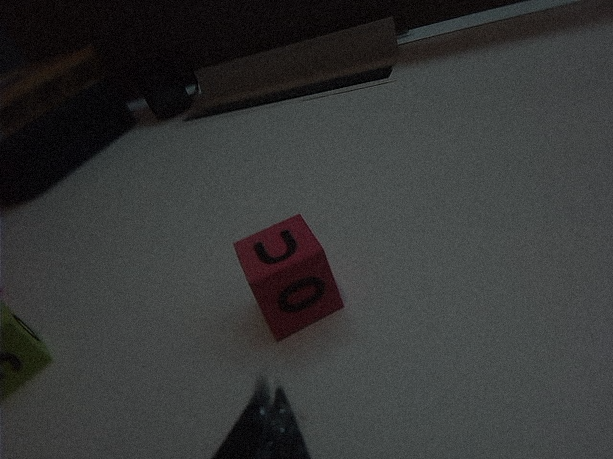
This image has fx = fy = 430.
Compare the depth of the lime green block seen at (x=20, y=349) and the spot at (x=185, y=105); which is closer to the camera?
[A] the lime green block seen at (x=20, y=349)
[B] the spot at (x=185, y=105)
A
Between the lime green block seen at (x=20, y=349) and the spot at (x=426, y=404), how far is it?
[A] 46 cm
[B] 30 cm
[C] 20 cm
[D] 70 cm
B
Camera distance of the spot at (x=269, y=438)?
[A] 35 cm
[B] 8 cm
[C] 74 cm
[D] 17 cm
B
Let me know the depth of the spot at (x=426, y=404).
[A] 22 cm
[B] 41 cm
A
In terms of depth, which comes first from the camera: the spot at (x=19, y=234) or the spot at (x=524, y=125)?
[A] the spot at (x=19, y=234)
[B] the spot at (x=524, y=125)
B
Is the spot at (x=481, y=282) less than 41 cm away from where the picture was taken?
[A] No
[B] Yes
B
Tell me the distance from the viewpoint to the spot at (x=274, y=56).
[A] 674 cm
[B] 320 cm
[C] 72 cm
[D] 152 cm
C
